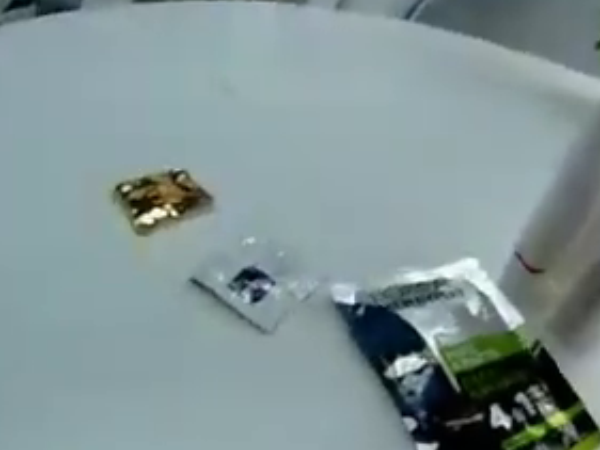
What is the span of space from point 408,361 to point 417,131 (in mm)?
327

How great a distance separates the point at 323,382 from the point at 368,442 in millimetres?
39

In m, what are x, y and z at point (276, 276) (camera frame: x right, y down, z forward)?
(-0.015, 0.031, 0.279)

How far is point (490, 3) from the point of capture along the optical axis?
266.7cm

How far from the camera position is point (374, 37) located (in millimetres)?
857

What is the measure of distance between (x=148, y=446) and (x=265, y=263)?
138 mm

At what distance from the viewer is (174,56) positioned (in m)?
0.588

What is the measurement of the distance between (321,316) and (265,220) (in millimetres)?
92

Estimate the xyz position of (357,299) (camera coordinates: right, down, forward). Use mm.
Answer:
(35, 45, 269)

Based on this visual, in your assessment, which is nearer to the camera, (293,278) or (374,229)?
(293,278)

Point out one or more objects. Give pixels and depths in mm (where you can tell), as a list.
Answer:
- small gold foil packet [161,199]: 325 mm
- small clear sachet [250,282]

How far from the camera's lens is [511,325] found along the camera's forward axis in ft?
0.878

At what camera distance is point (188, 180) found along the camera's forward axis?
35.0cm

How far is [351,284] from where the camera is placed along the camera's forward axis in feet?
0.925

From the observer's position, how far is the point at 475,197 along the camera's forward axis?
400mm

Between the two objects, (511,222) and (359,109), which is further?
(359,109)

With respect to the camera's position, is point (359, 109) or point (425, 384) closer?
point (425, 384)

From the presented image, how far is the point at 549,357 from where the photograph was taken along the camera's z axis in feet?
0.818
